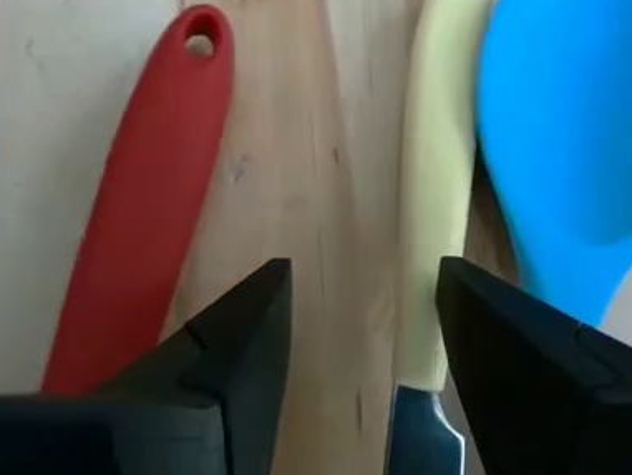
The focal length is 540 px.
Scanning the gripper left-to-right across the camera view, does it line up with the blue spoon seen at 584,90 before or after crossing where it is now? Answer: after
Which half, top or bottom, does the blue spoon seen at 584,90 occupy after the frame is given a three-quarter turn anticlockwise? Answer: bottom
Because of the red handle seen at 168,138, which side of the frame is the risky lane, left or right? Answer: left
If a wipe transition reveals the image starting from the left edge, is the gripper revealed before or after the red handle seen at 168,138? Answer: after
